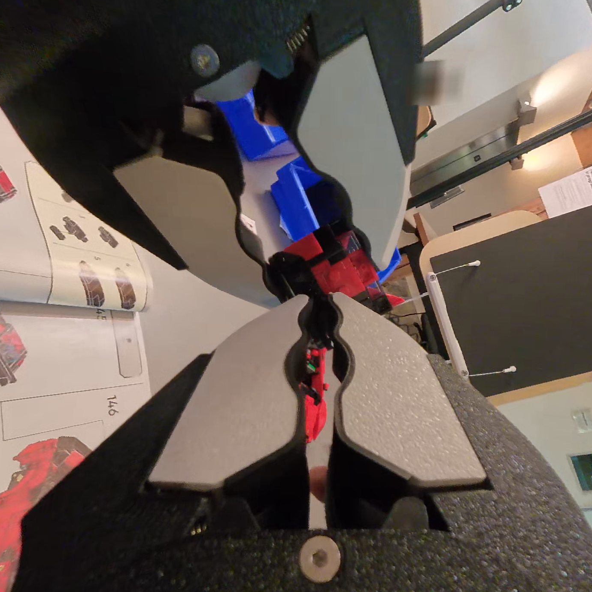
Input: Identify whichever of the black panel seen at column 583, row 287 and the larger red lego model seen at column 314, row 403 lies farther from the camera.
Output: The black panel.
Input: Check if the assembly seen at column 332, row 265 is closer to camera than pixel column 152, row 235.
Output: No.
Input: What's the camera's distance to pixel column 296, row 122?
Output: 9.8 centimeters.
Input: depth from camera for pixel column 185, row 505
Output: 6.0 centimeters.
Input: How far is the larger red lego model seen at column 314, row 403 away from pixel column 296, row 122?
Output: 35.7 centimeters.
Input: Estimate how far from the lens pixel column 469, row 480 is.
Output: 6.0 centimeters.
